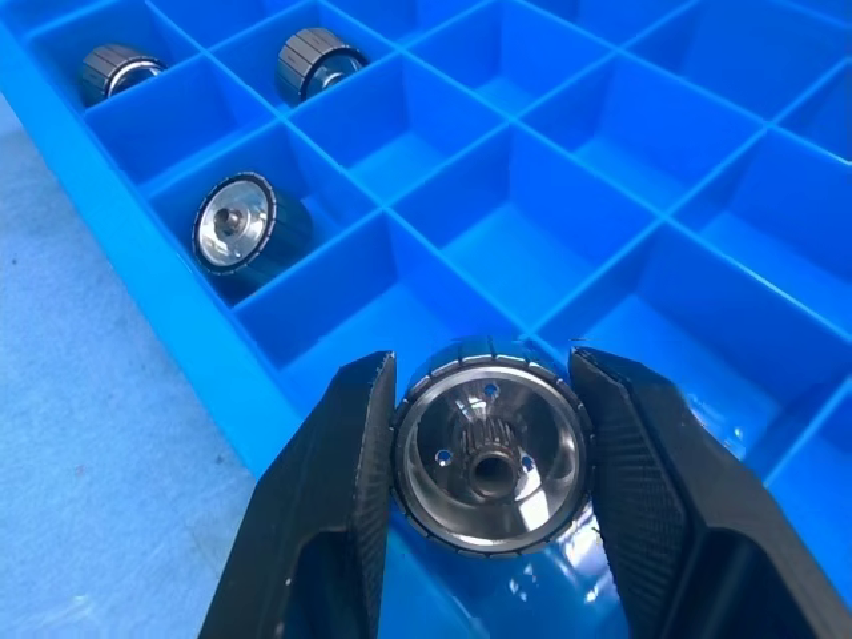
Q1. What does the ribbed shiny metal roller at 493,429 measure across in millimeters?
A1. Around 31 mm across.

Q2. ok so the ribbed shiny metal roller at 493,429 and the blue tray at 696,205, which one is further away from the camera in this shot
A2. The blue tray is the more distant one.

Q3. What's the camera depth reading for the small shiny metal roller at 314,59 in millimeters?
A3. 193 mm or so.

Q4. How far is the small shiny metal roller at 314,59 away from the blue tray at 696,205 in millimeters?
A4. 144 mm

